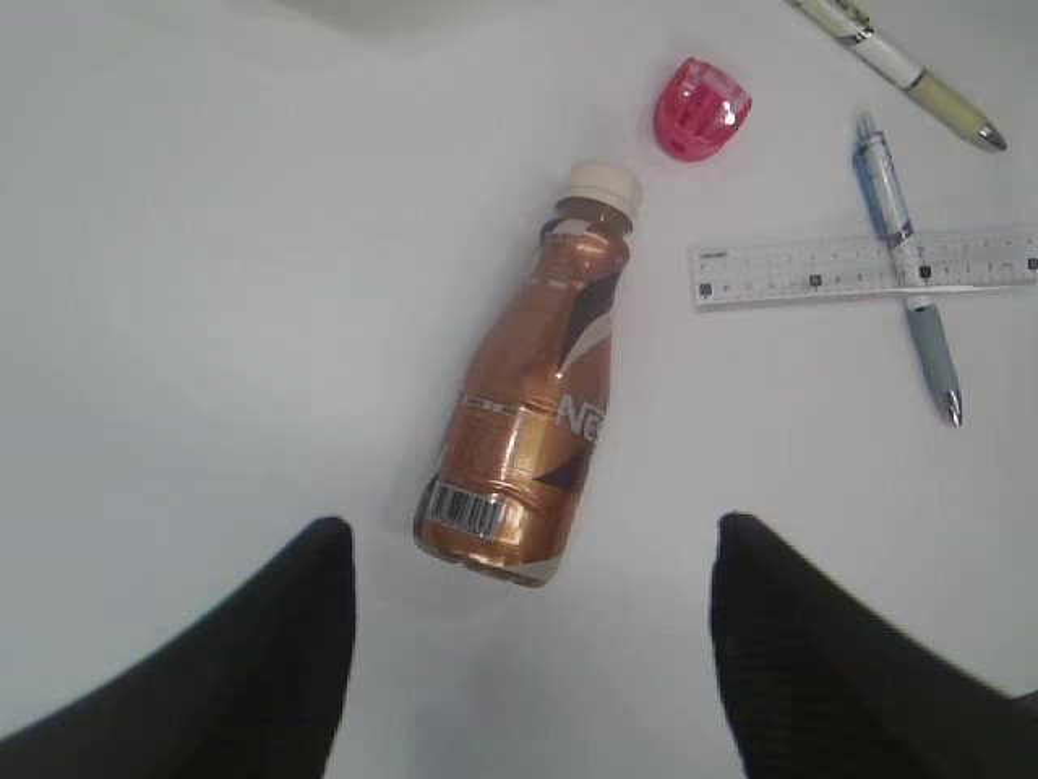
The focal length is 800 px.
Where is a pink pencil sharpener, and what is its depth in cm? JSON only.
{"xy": [701, 109], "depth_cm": 35.0}
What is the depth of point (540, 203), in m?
0.35
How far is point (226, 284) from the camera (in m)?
0.33
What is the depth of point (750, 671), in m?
0.10
